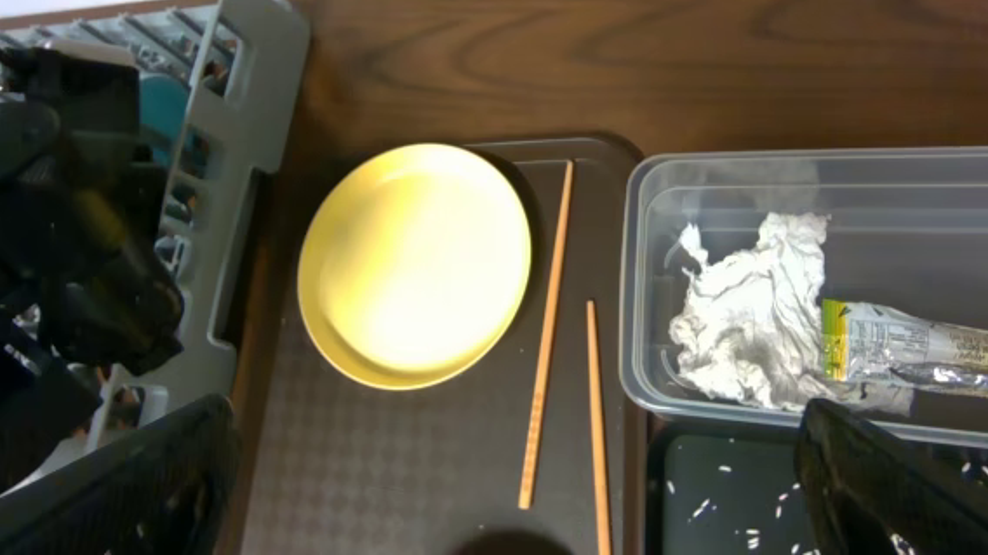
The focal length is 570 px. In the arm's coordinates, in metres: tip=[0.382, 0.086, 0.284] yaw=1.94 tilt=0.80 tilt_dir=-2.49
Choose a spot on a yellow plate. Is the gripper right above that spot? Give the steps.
Yellow plate: at (416, 247)
Where the gripper would land: (638, 439)
Gap right in the image ≈ -0.159 m
Gap up in the image ≈ 0.139 m
Image right, in the arm's axes = (cos(yaw), sin(yaw)) = (cos(1.94), sin(1.94)) = (-0.361, 0.933)
Image up, in the arm's axes = (-sin(yaw), cos(yaw)) = (-0.933, -0.361)
Move = gap right × image right + gap up × image up = -0.159 × (-0.361, 0.933) + 0.139 × (-0.933, -0.361) = (-0.072, -0.199) m
New position = tip + move = (0.382, 0.086) + (-0.072, -0.199) = (0.310, -0.113) m
Distance to move = √((-0.072)² + (-0.199)²) = 0.212 m
Lined up (within 0.02 m)? 0.212 ≥ 0.02, so no
